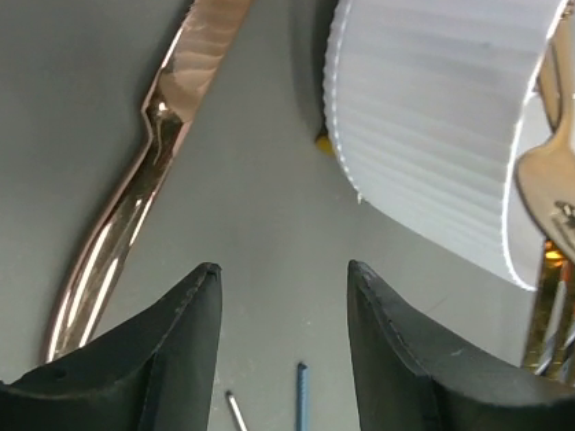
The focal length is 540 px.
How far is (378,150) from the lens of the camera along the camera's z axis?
184 millimetres

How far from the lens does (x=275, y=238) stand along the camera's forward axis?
0.24 m

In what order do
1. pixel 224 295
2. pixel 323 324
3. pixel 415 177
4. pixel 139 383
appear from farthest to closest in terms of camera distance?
pixel 323 324
pixel 224 295
pixel 415 177
pixel 139 383

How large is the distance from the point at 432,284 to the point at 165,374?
293 millimetres

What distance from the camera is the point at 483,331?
44.1 centimetres

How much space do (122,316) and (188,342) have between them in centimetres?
10.9

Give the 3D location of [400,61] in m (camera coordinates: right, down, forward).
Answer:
(0.035, -0.048, 0.168)

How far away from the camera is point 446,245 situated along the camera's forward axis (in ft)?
0.63

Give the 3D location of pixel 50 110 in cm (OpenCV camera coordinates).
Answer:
(-7.0, -3.1, 15.5)

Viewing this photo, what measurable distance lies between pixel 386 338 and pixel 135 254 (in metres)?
0.12

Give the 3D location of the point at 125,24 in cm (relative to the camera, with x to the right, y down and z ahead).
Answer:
(-4.9, -5.8, 16.0)

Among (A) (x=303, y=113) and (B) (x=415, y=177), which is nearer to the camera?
(B) (x=415, y=177)

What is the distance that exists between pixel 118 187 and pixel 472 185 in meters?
0.11

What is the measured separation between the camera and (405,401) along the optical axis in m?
0.08

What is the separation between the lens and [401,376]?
81mm

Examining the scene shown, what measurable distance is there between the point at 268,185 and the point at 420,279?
156mm

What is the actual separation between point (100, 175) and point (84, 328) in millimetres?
56

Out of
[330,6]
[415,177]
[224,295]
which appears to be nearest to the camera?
[415,177]

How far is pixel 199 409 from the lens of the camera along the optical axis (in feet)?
0.38

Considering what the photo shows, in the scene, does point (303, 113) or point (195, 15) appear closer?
point (195, 15)

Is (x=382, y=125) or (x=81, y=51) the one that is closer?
(x=81, y=51)

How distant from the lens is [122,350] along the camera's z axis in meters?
0.09

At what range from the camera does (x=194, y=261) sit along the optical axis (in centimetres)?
21.5
